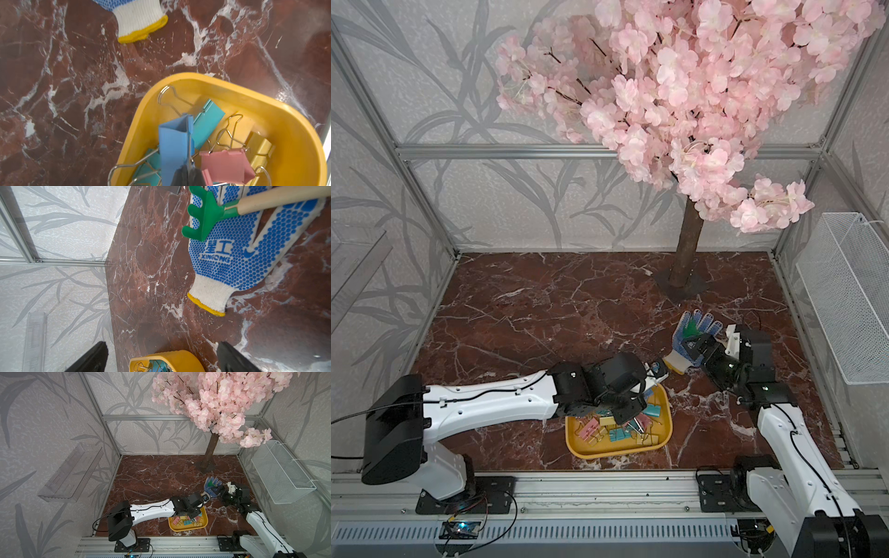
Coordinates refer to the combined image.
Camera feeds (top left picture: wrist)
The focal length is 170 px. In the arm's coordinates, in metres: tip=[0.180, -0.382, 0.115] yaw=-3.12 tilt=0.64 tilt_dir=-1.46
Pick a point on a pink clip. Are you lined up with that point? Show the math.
Pink clip: pixel (224, 164)
Going straight down, the gripper lands at: (194, 146)
Gap right in the image ≈ 0.028 m
Gap up in the image ≈ -0.010 m
Image right, in the arm's axes = (cos(yaw), sin(yaw)) = (cos(-3.12), sin(-3.12)) = (-1.000, -0.022)
Image up, in the arm's axes = (-sin(yaw), cos(yaw)) = (0.022, -1.000)
Move = gap right * image right + gap up * image up = 0.028 * (-1.000, -0.022) + (-0.010) * (0.022, -1.000) = (-0.028, 0.009) m
Goal = tip + move = (0.180, -0.382) + (-0.028, 0.009) = (0.152, -0.373) m
Distance to move = sqrt((-0.028)^2 + 0.009^2) = 0.029 m
Lined up (within 0.02 m)? 0.029 >= 0.02, so no
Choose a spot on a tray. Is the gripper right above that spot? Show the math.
Tray: pixel (307, 141)
Going straight down, the gripper lands at: (194, 146)
Gap right in the image ≈ 0.098 m
Gap up in the image ≈ 0.011 m
Image right, in the arm's axes = (cos(yaw), sin(yaw)) = (cos(-3.12), sin(-3.12)) = (-1.000, -0.022)
Image up, in the arm's axes = (-sin(yaw), cos(yaw)) = (0.022, -1.000)
Move = gap right * image right + gap up * image up = 0.098 * (-1.000, -0.022) + 0.011 * (0.022, -1.000) = (-0.098, -0.013) m
Goal = tip + move = (0.180, -0.382) + (-0.098, -0.013) = (0.082, -0.395) m
Distance to move = sqrt((-0.098)^2 + (-0.013)^2) = 0.099 m
Lined up (within 0.02 m)? 0.099 >= 0.02, so no
